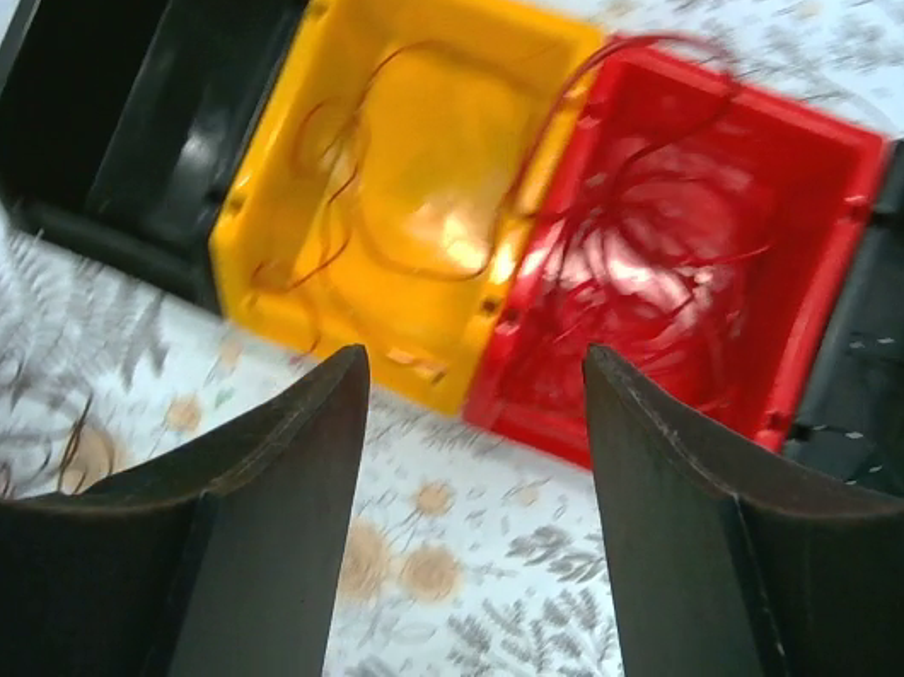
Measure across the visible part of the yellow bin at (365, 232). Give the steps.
Real span ≈ 11.8 cm
Edge pixels: (263, 119), (531, 224)
Apparent span = √((531 − 263)² + (224 − 119)²) = 288 px
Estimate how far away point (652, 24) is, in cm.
34.9
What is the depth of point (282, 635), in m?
0.09
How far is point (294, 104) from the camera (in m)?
0.28
